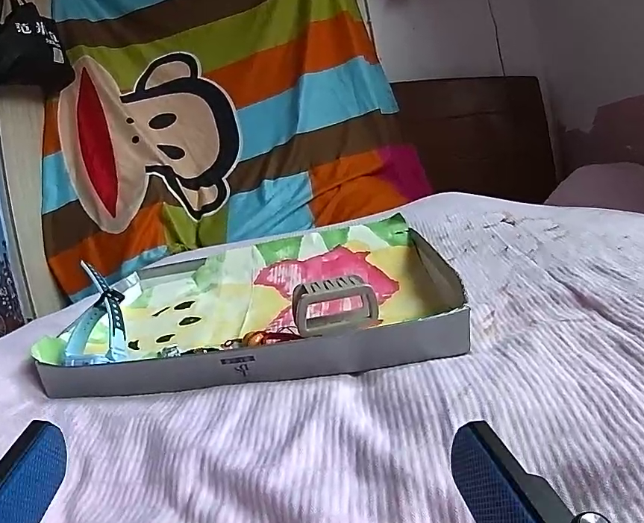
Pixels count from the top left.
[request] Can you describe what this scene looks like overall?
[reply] A shallow open box with a painted-looking lining and a few small items sits on a pale, ribbed bedspread. Behind it hangs a colorful striped cloth with a cartoon monkey face turned sideways, next to a dark brown headboard. Two blue gripper fingers show at the bottom of the view.
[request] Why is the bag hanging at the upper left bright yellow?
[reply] It isn't yellow; it's black.
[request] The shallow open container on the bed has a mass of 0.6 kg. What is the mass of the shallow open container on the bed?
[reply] The shallow open container has a mass of 0.6 kg.
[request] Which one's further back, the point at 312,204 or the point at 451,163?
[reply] the point at 451,163
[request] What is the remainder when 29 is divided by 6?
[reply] The remainder is 5, because 6 times 4 is 24 and 29 minus 24 is 5.
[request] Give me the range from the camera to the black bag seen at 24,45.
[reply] roughly 3.6 ft
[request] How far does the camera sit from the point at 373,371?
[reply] roughly 1.0 ft
